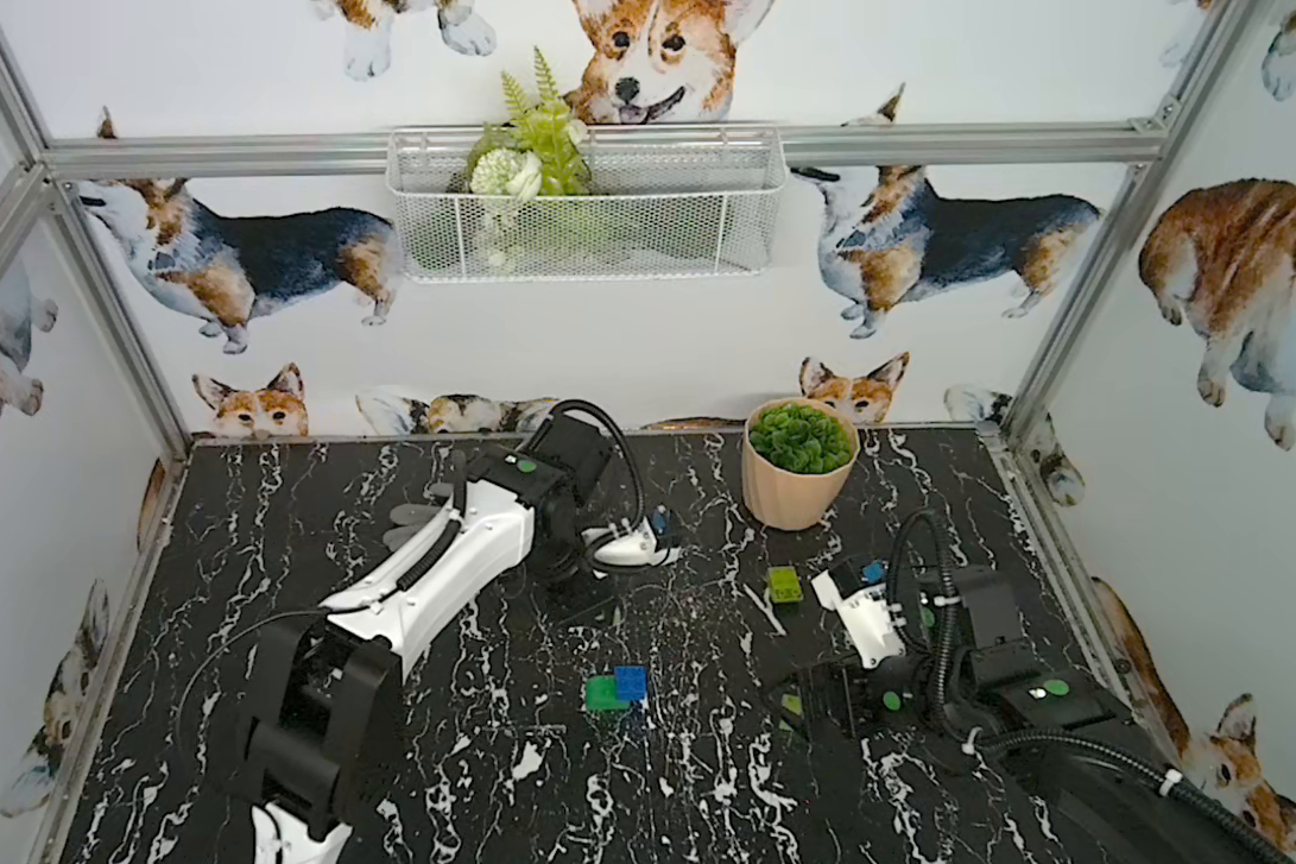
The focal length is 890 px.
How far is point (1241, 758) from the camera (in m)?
0.895
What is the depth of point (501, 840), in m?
0.886
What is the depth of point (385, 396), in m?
1.261
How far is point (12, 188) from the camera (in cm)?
90.6
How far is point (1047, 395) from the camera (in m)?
1.207
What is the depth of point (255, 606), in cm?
107.1
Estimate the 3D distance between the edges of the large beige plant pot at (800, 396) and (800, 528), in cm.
16.5
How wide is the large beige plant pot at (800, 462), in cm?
13.6
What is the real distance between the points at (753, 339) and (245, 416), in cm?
71.9
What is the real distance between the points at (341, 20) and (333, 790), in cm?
72.7
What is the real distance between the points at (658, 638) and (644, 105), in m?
0.588
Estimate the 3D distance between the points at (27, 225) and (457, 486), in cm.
59.4
